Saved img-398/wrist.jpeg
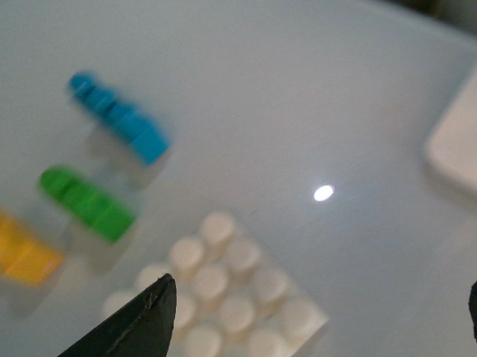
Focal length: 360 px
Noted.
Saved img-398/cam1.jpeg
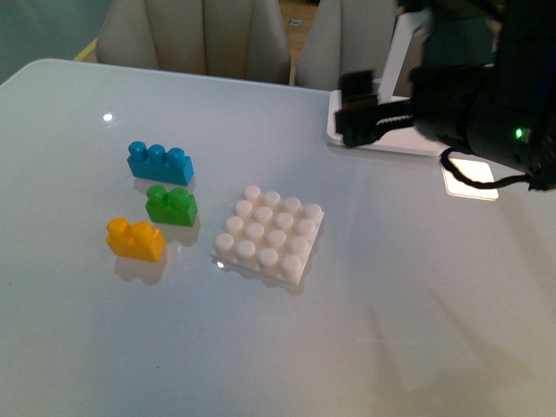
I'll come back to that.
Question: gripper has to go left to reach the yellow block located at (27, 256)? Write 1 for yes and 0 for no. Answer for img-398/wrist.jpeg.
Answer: 1

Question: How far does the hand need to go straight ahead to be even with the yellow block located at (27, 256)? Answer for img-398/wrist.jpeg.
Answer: 156 millimetres.

